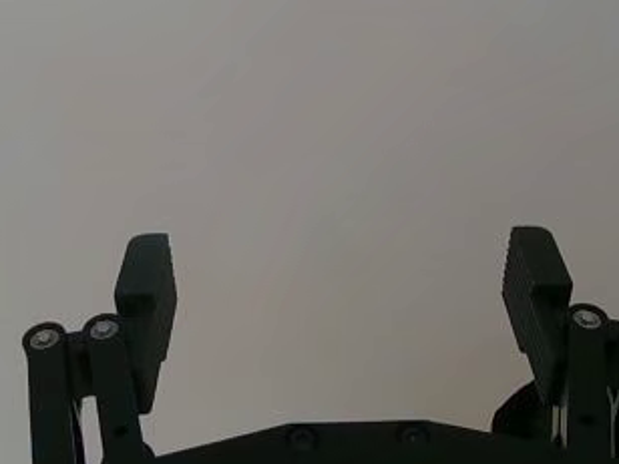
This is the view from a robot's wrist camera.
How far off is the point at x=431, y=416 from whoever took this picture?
392 millimeters

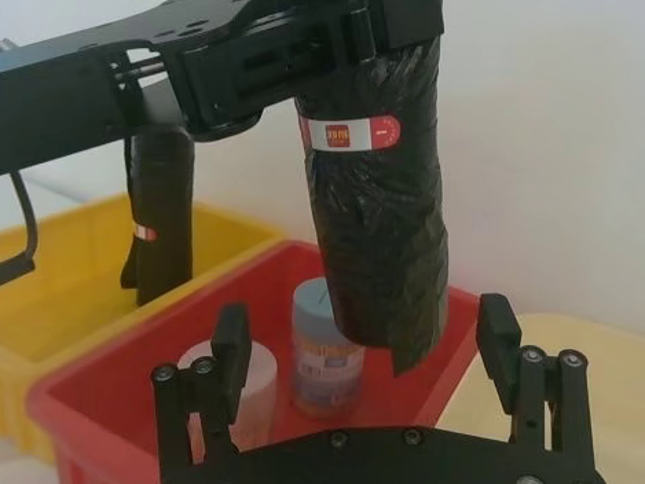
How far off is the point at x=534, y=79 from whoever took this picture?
353 millimeters

